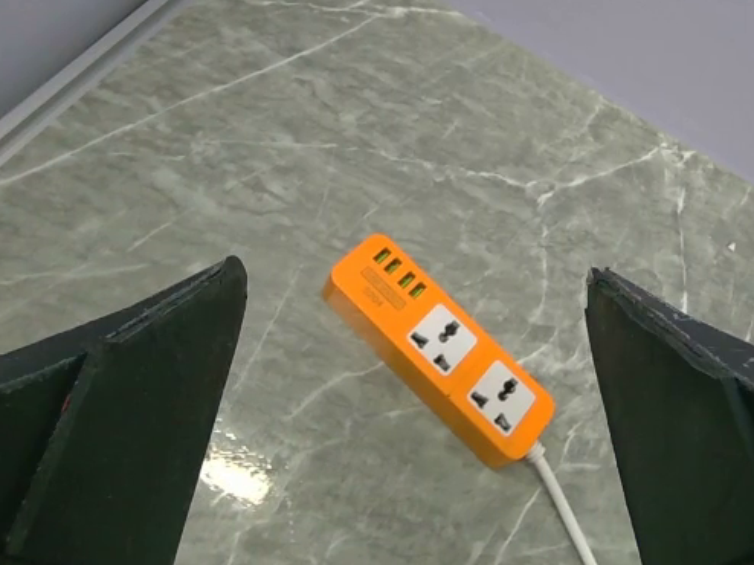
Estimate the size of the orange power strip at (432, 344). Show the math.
Physical span ≈ 15.8 cm
Opposite edges: (345, 258), (533, 445)
Apparent span = sqrt((533 - 345)^2 + (445 - 258)^2) = 265 px
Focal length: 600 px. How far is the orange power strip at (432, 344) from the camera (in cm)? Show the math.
Depth = focal length * physical span / apparent span = 600 * 15.8 / 265 = 35.8 cm
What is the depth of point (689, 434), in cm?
8.9
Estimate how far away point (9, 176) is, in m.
0.36
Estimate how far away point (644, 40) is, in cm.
52.9
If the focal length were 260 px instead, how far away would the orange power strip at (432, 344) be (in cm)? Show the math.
Depth = focal length * physical span / apparent span = 260 * 15.8 / 265 = 15.5 cm
